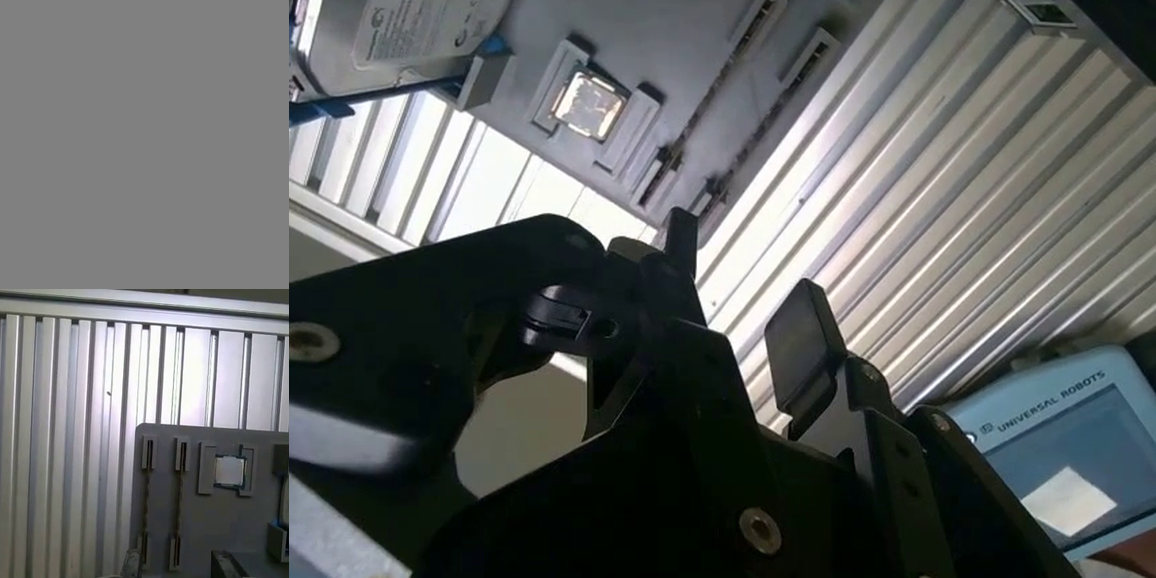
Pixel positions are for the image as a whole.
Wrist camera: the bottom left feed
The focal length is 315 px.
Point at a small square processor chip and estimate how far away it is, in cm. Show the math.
Position in the image: (229, 471)
Edges: (229, 487), (230, 456)
Size in the image = √((230 − 229)² + (487 − 456)²) = 31 px
Real size ≈ 3.4 cm
Distance = focal length × real size / size in the image = 315 × 3.4 / 31 = 34.5 cm
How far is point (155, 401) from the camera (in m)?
0.360
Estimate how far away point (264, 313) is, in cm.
35.9
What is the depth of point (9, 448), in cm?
35.4
